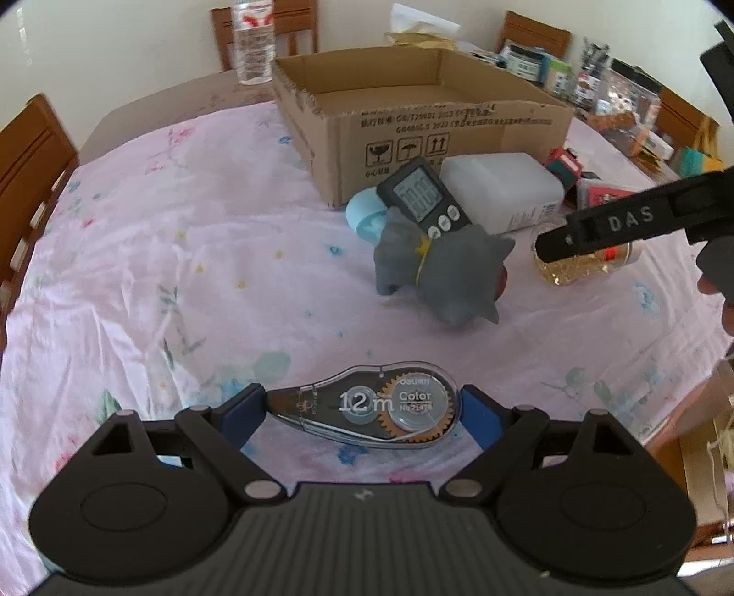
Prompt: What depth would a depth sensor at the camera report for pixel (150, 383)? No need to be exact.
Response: about 16 centimetres

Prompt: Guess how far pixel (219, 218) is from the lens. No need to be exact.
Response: about 23 centimetres

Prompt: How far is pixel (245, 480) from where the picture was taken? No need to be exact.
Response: about 6 centimetres

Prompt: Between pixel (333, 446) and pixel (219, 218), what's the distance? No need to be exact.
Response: about 18 centimetres

